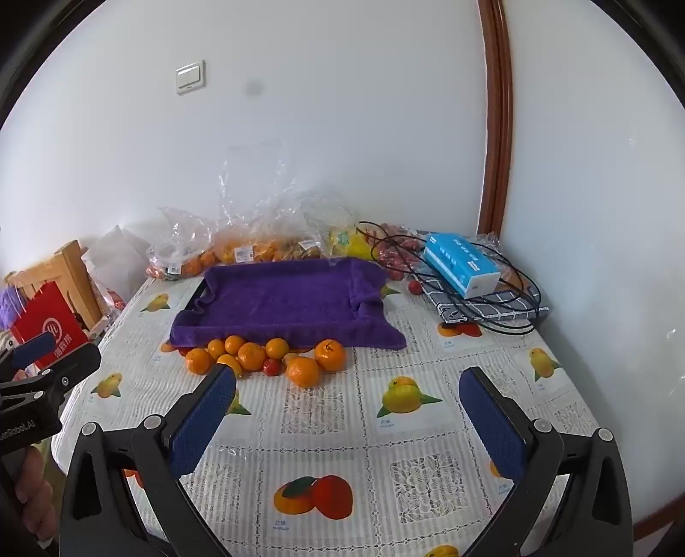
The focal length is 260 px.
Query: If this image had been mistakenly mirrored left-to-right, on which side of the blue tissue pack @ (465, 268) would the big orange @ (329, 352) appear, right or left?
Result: right
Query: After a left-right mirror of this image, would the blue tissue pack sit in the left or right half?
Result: left
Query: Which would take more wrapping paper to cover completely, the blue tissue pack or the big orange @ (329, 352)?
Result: the blue tissue pack
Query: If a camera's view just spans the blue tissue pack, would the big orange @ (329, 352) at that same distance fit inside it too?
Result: yes
